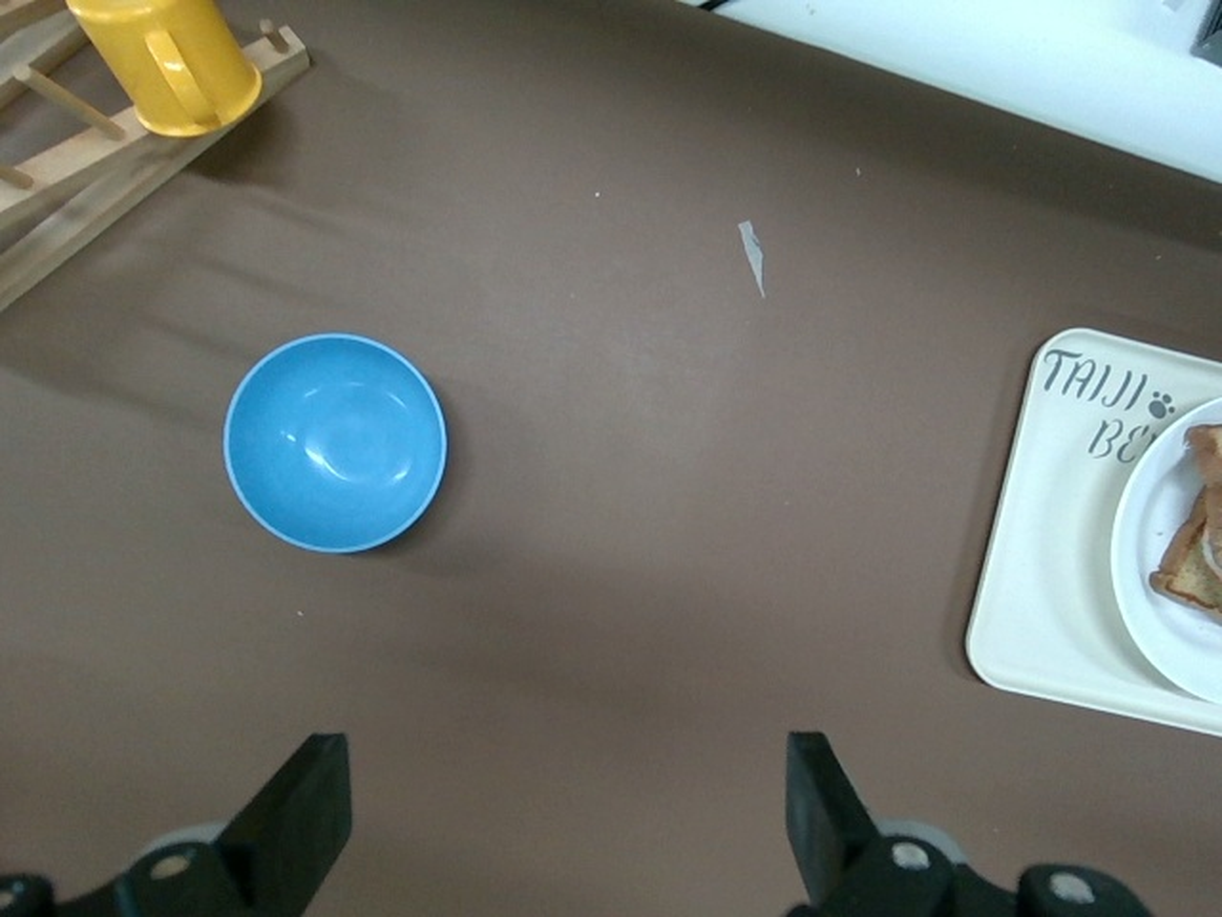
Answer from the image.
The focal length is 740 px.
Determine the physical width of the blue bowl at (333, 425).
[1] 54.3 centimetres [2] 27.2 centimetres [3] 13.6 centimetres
3
